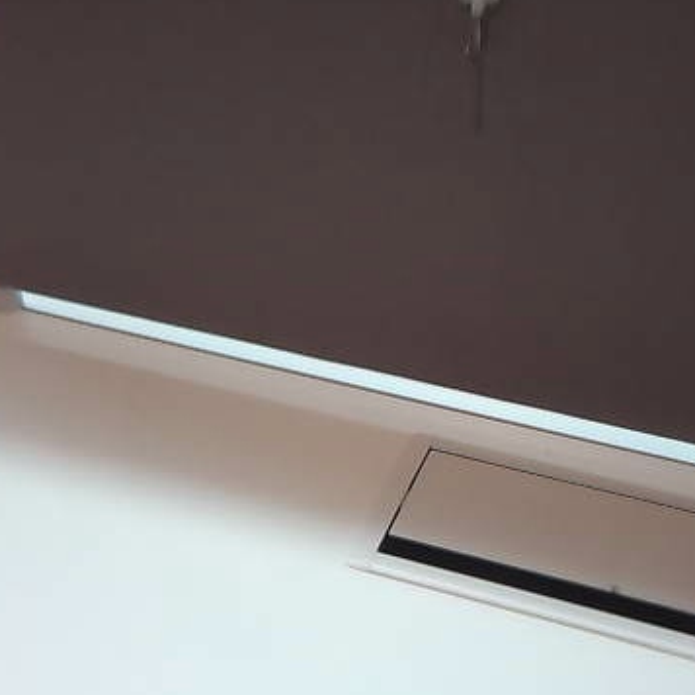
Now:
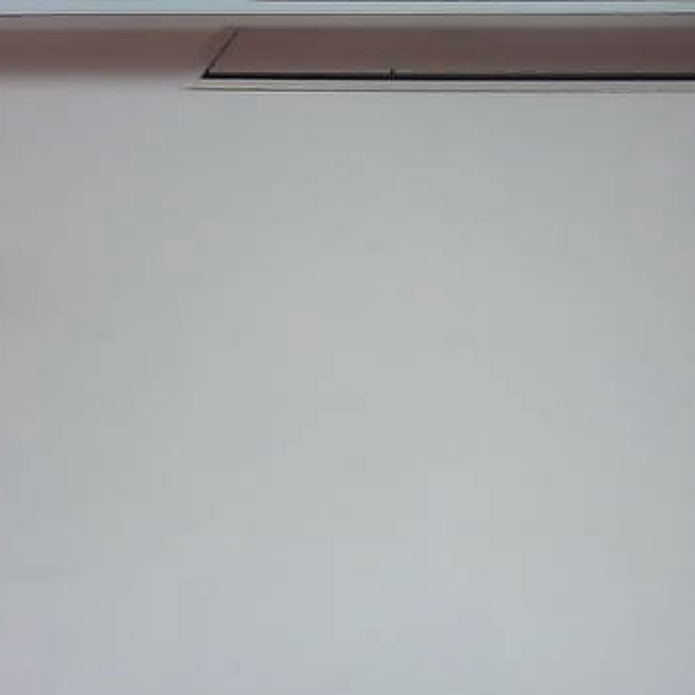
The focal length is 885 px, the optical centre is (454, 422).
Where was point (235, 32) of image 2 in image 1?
[429, 449]
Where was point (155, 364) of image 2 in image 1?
out of view
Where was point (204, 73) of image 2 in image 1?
[383, 537]
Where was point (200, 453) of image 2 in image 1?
out of view
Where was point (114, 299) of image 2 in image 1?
out of view
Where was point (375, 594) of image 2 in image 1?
out of view
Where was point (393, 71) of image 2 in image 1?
[616, 589]
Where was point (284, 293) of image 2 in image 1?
out of view
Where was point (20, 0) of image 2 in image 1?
[197, 338]
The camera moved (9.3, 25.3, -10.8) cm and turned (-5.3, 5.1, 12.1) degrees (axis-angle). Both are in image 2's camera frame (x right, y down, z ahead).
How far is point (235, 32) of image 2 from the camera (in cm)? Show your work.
Same point in image 1: (429, 449)
Lens distortion: small
Without the rotation = (429, 449) rotated by (5.3, -5.1, -12.1) degrees = (348, 381)
Shift in y = 381 − 32 = 349 px
Pixels from centre = 381 − 422 = -41 px
Depth = (focal length × move down − pixels from centre × move ahead) / shift = (885 × 25.3 − (-41) × (-10.8)) / 349 = (22390.5 − 442.8) / 349 = 21947.7 / 349 = 62.9 cm
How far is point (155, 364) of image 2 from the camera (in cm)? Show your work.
Same point in image 1: out of view, so can't triangulate
Estimated depth ≈ 34.2 cm
